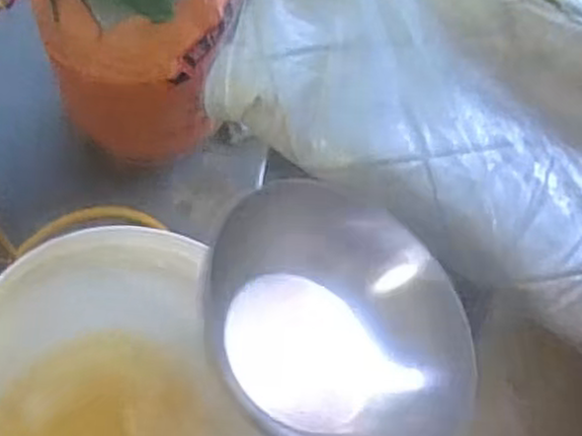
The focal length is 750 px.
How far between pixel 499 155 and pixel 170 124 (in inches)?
29.02

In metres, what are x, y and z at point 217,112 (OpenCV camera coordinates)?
(-0.068, -0.098, 0.688)

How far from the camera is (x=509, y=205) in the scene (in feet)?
2.10

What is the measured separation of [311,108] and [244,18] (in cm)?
10.4

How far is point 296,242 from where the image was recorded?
52.6 cm

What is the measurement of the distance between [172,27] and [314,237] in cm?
55.4

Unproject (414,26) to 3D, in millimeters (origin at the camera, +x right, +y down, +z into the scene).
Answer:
(103, -163, 646)

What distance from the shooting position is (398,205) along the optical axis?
0.66 meters

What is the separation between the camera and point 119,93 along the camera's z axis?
123.7 centimetres

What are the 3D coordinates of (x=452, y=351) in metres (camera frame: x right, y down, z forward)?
(0.109, 0.091, 0.538)

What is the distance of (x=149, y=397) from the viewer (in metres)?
0.70

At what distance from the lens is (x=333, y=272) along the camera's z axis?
0.54 metres

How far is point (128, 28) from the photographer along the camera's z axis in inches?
38.57

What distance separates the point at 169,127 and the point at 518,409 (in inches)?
28.00

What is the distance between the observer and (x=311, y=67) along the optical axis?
2.149 feet

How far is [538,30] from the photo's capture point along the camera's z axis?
2.099 ft
